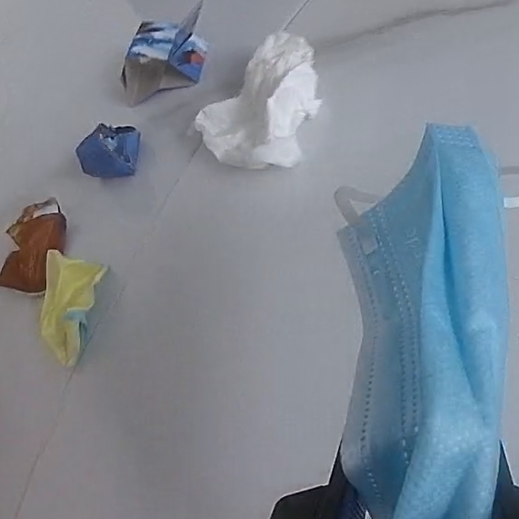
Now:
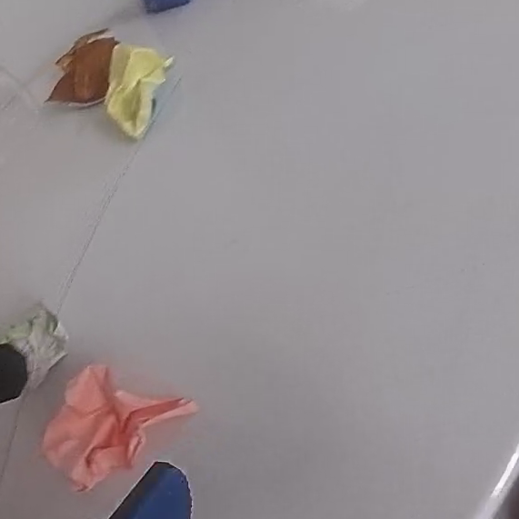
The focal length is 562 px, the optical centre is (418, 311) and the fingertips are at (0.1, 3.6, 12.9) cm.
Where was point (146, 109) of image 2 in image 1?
[75, 339]
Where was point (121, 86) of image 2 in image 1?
[54, 303]
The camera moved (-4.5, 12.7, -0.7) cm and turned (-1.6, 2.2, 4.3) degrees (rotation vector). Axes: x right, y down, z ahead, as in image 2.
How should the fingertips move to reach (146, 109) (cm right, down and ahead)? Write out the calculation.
Same point in image 1: (75, 339)
Lens distortion: too large to triangulate
Estimated depth: about 25.3 cm
Right of the camera: about -14.1 cm
Down from the camera: about -10.5 cm
From the fingertips = (right, down, depth) - fingertips = (-14.1, -10.5, 25.3) - (0.1, 3.6, 12.9) = (-14.2, -14.1, 12.4) cm
Between the fingers? no
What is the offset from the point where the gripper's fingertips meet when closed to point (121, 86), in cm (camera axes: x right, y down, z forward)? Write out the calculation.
Same point in image 1: (54, 303)
Lens distortion: too large to triangulate
Estimated depth: about 25.7 cm
Right of the camera: about -16.2 cm
Down from the camera: about -12.3 cm
From the fingertips = (right, down, depth) - fingertips = (-16.2, -12.3, 25.7) - (0.1, 3.6, 12.9) = (-16.3, -15.9, 12.8) cm
Between the fingers? no
